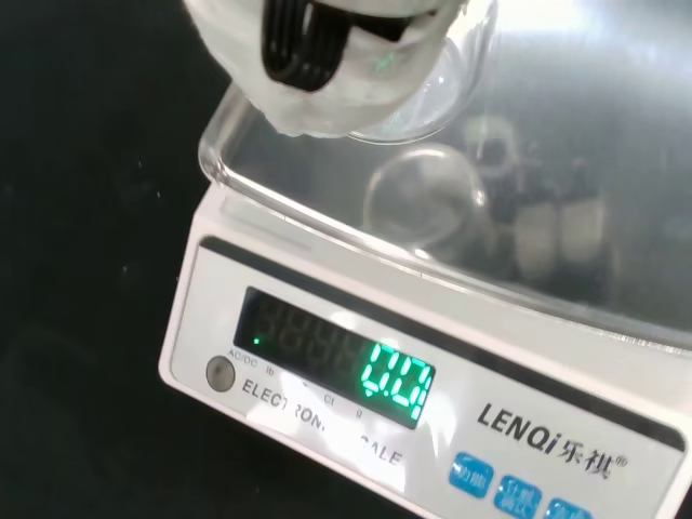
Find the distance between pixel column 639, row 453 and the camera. Approximately 200 mm.
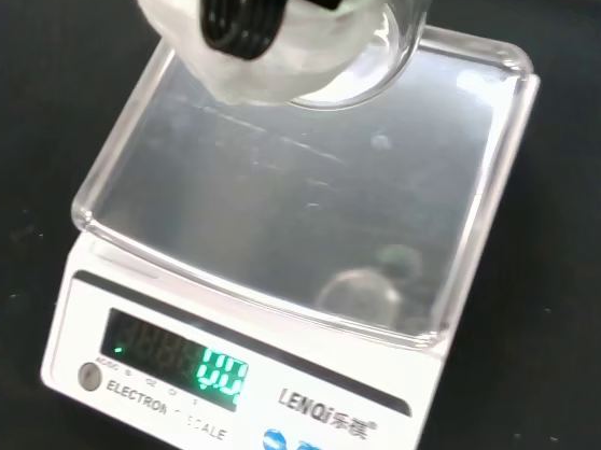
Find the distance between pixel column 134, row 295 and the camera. Approximately 322 mm.
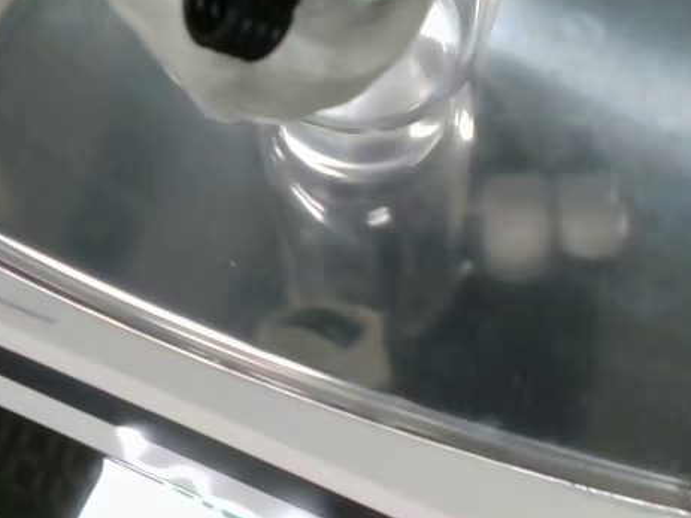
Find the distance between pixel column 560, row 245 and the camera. Approximately 175 mm.
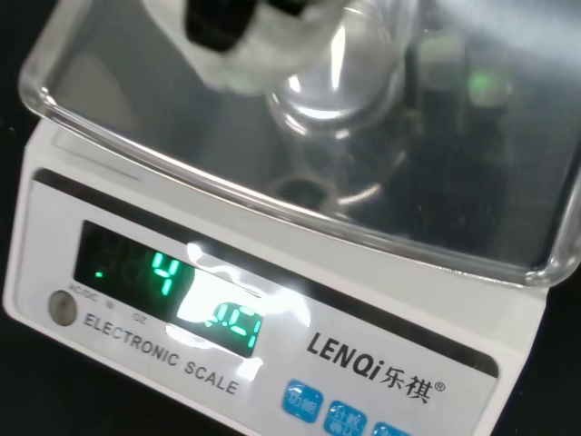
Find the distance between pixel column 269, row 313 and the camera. Approximately 192 mm.
